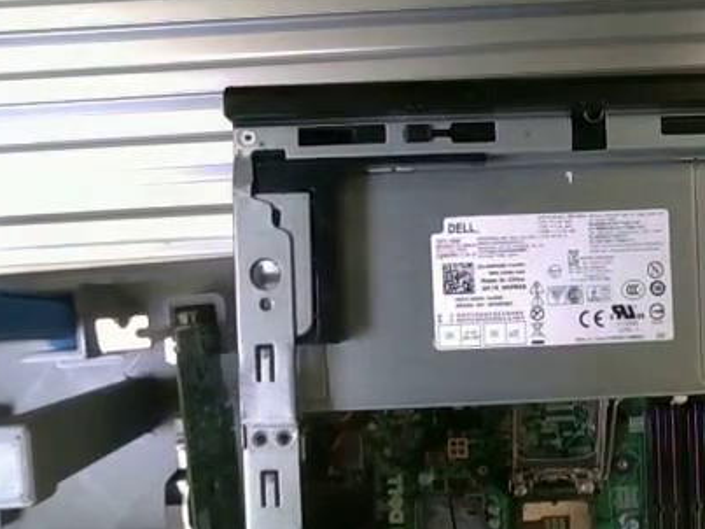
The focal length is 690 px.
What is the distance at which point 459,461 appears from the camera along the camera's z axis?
35.6cm

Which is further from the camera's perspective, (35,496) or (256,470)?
(35,496)

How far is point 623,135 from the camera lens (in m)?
0.21

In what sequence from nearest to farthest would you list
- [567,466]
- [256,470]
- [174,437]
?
1. [256,470]
2. [567,466]
3. [174,437]

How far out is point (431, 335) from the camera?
220 millimetres

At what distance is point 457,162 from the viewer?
0.718ft

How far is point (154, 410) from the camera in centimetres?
37.5

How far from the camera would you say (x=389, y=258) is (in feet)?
0.73

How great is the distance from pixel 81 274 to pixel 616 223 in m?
0.29

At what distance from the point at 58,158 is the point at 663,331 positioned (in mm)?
325

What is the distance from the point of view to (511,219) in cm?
22.1

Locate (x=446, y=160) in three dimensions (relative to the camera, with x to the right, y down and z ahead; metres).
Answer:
(0.030, -0.033, 0.219)

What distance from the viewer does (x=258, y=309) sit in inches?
8.23

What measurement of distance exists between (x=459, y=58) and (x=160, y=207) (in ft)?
0.60

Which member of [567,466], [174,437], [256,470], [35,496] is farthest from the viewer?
[174,437]

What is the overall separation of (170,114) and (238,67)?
1.78 inches

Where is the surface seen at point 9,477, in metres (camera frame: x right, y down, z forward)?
(-0.117, 0.073, 0.240)

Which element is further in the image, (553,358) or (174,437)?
(174,437)

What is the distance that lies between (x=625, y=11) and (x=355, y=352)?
0.892 ft

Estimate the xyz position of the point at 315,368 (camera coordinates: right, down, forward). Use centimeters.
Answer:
(-1.2, 3.3, 22.1)

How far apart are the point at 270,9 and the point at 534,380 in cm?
26.6

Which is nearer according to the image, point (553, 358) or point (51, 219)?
point (553, 358)

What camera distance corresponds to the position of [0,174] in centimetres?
39.4
